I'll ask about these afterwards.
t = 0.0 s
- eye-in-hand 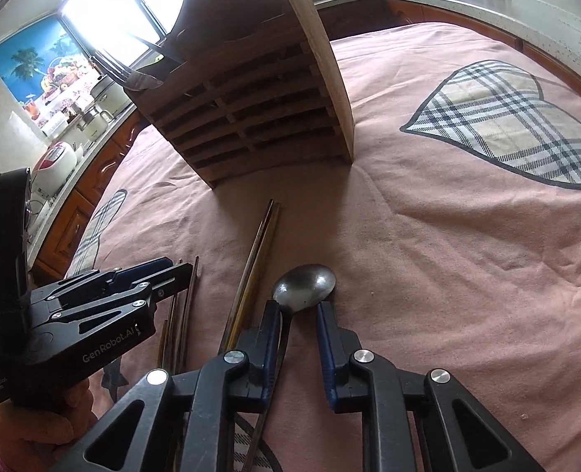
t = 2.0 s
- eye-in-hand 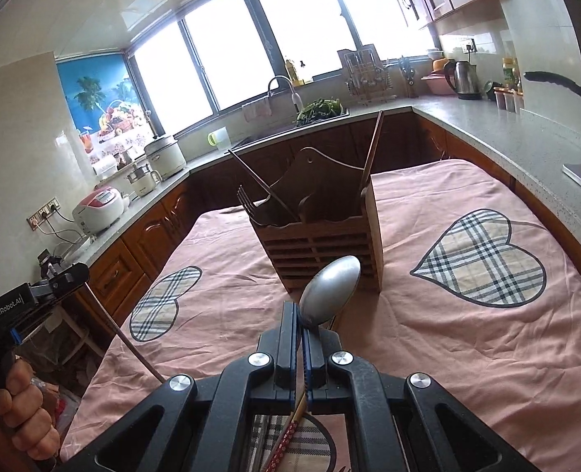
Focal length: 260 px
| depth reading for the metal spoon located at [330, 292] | 0.102 metres |
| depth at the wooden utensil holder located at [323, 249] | 0.307 metres |
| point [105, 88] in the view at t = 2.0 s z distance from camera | 1.547 metres |
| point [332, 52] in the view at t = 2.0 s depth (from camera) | 1.604 metres |
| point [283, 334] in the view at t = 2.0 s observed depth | 0.094 metres |
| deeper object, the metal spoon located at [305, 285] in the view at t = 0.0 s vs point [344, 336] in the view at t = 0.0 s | The metal spoon located at [305, 285] in the view at t = 0.0 s |
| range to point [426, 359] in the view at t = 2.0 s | 0.211 metres |
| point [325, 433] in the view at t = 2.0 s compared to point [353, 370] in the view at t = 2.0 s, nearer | Point [353, 370] in the view at t = 2.0 s |
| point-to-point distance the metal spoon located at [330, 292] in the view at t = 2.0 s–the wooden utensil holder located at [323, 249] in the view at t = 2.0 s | 0.207 metres |
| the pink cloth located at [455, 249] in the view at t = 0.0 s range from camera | 0.112 metres |
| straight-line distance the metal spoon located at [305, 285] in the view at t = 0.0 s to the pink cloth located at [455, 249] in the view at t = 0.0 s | 0.082 metres |
